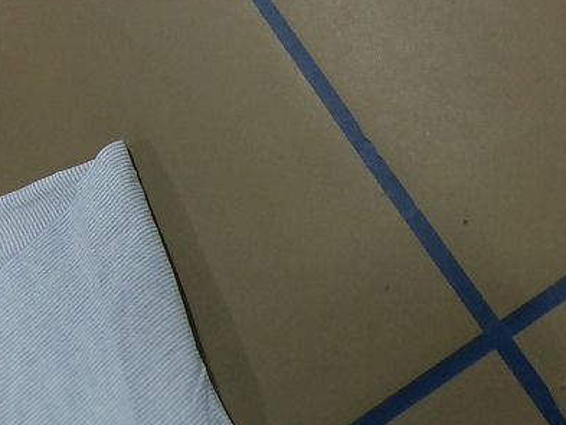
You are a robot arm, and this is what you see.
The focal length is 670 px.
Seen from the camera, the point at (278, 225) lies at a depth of 380 millimeters.
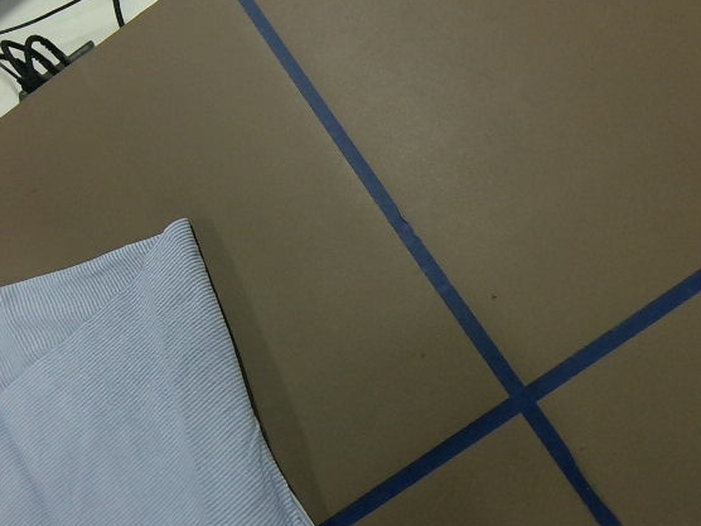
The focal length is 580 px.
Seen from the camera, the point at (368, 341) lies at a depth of 357 millimeters.
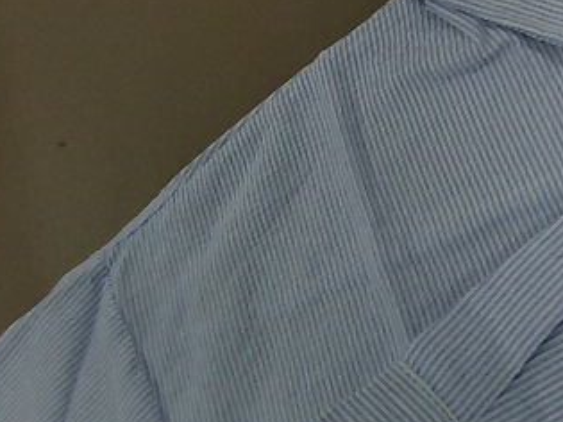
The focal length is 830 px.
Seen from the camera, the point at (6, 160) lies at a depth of 421 millimeters.
